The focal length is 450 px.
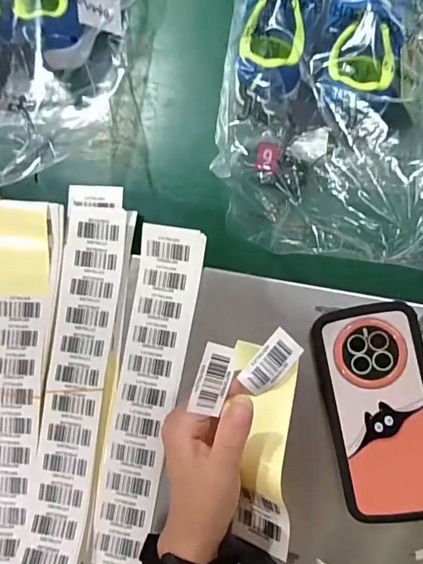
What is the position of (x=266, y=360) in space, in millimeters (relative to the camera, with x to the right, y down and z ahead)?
(40, 57, 324)

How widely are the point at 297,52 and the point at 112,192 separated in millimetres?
199

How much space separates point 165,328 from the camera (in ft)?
1.289

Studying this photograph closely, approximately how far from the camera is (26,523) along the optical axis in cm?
38.2

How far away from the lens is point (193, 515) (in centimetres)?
29.9

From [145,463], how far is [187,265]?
0.569ft

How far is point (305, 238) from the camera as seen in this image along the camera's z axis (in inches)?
11.67

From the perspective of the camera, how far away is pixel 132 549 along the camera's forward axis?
37.3cm

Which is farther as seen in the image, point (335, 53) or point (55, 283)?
point (55, 283)

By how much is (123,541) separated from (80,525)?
39mm

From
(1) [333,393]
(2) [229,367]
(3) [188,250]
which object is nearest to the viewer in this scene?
(2) [229,367]

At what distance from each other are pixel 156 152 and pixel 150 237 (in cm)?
10.0

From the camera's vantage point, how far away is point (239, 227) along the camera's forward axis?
0.386m

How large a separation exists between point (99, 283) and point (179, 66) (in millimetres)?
230

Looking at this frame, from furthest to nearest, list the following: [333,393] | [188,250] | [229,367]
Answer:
[188,250] > [333,393] > [229,367]

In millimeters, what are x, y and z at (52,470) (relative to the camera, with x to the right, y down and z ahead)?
(-137, 162, 384)

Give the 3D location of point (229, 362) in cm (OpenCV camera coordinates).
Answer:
(1.2, 5.7, 31.5)

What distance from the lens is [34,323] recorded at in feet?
1.333

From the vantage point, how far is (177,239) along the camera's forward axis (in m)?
0.392

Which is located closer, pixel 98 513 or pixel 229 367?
pixel 229 367

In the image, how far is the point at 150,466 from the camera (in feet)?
1.245

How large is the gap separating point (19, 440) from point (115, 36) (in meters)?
0.394
